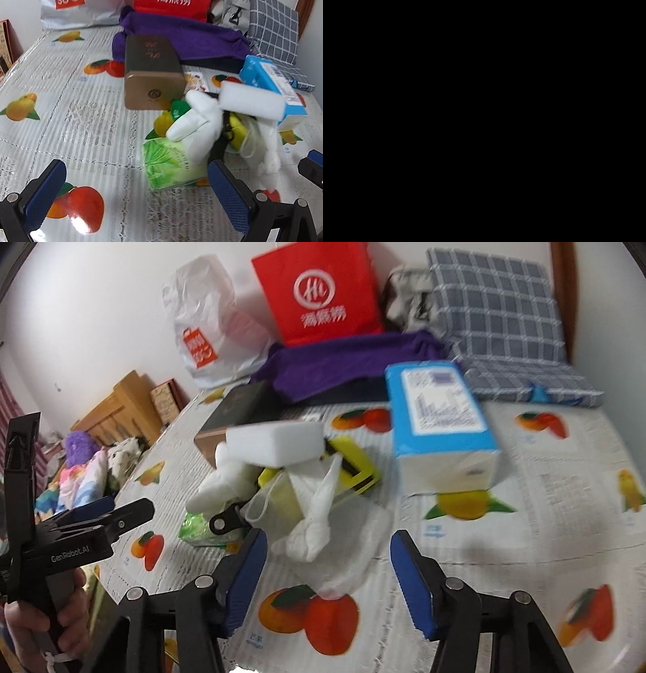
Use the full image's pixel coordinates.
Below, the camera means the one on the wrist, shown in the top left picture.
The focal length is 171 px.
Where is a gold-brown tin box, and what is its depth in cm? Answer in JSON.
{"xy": [153, 74], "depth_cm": 20.6}
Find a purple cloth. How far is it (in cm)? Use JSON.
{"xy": [181, 37], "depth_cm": 41.1}
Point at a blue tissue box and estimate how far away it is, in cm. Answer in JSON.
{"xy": [270, 77], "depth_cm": 24.2}
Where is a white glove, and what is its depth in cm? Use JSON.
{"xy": [195, 124], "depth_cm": 17.4}
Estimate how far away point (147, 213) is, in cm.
15.9
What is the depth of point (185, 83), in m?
0.214
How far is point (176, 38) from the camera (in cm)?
40.3
